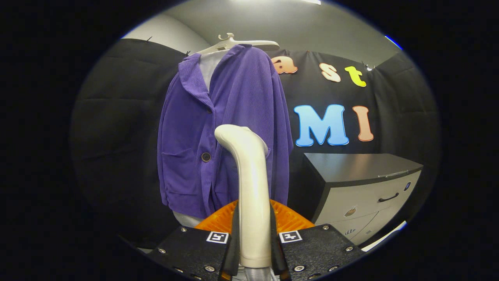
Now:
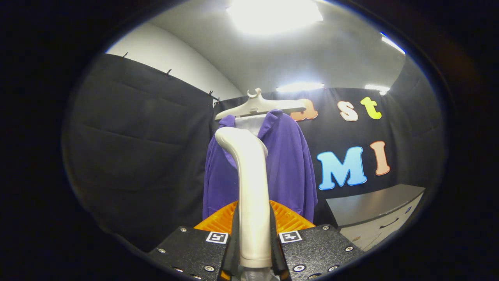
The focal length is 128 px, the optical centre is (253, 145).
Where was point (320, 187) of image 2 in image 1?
[297, 143]
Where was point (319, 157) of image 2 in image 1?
[296, 109]
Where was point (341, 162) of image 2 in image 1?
[321, 118]
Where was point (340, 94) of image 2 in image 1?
[323, 58]
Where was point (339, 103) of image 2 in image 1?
[321, 64]
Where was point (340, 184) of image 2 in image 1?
[320, 142]
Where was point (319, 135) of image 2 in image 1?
[298, 89]
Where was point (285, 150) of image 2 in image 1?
[249, 74]
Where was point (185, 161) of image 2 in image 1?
[154, 117]
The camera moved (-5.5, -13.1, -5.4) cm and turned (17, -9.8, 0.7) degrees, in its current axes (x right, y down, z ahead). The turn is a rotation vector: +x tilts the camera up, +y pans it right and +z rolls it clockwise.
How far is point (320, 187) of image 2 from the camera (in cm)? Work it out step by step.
Match in image 1: (297, 143)
Lens distortion: too large to triangulate
Estimated depth: about 73.9 cm
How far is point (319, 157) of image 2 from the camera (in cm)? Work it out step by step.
Match in image 1: (296, 109)
Lens distortion: too large to triangulate
Estimated depth: about 82.8 cm
